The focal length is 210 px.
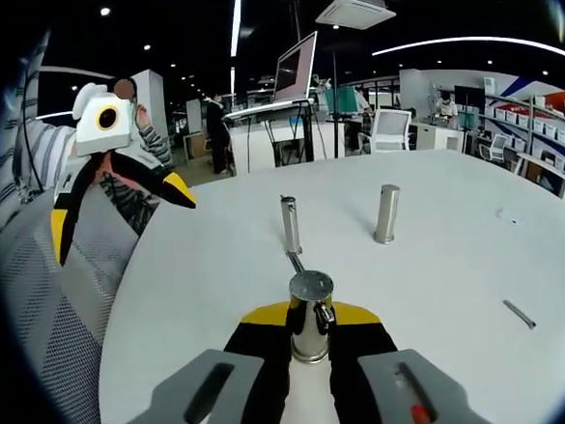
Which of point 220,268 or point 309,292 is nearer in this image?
point 309,292

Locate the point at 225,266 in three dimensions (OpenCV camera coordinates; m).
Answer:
(-0.062, 0.058, 0.209)

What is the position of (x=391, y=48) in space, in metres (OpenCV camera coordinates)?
(2.376, -3.777, 3.057)

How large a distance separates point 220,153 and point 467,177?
3.566 meters

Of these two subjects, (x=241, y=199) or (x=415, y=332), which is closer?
(x=415, y=332)

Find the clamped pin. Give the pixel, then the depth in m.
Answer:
[308, 315], 0.083 m

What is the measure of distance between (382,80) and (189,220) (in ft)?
20.580

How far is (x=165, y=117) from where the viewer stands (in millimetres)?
4034

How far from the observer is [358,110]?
1503mm

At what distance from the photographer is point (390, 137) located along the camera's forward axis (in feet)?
6.236

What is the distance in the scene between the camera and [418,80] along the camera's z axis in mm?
3835

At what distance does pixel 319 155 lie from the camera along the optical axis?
2031 millimetres

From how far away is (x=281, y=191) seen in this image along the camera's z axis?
377mm

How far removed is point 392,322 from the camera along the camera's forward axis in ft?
0.401

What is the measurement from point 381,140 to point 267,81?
4.055 meters

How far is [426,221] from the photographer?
231 millimetres

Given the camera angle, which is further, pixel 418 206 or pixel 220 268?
pixel 418 206

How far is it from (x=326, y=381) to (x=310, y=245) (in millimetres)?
148
